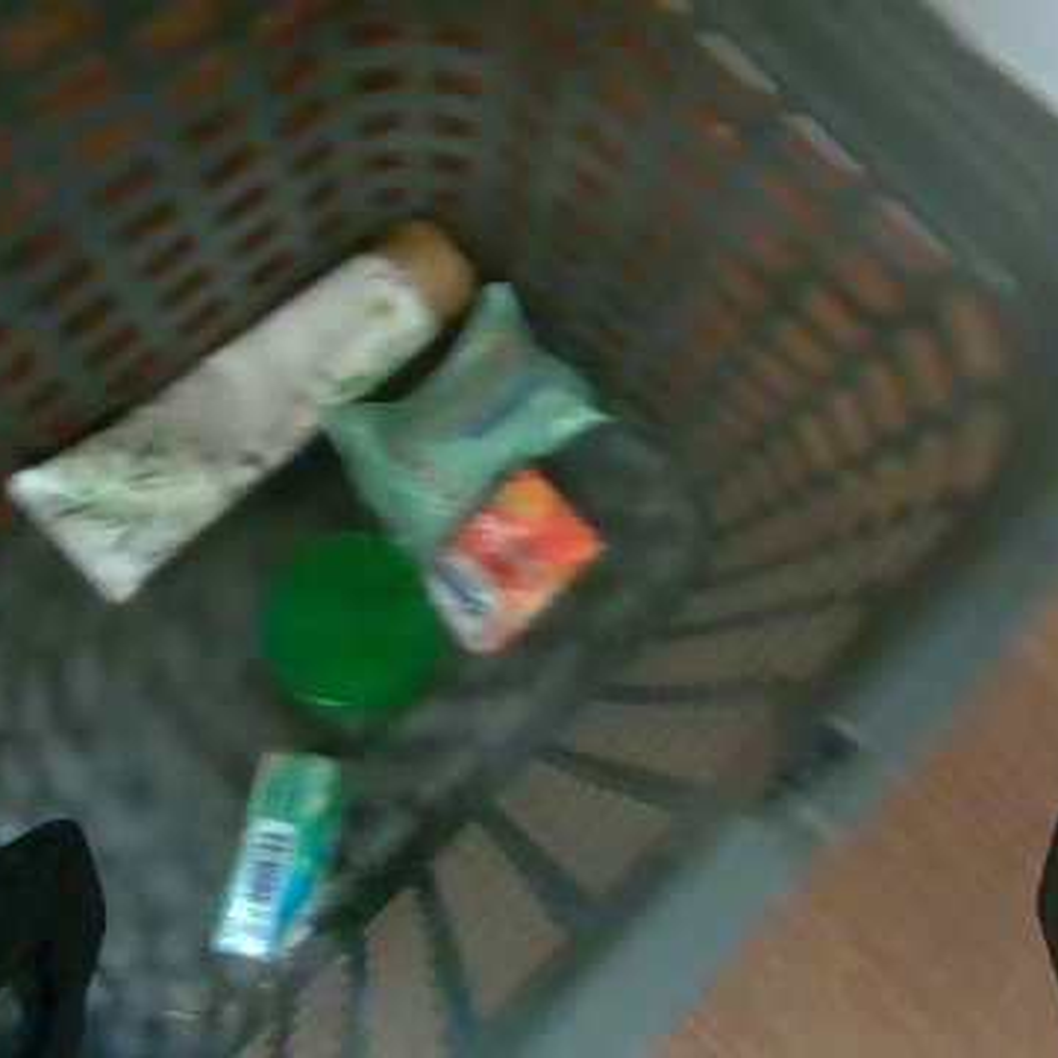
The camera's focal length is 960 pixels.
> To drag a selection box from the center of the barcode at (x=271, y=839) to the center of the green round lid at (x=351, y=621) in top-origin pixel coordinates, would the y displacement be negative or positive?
negative
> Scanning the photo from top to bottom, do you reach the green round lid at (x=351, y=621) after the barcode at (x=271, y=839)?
no
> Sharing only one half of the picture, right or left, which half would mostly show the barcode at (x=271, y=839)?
left
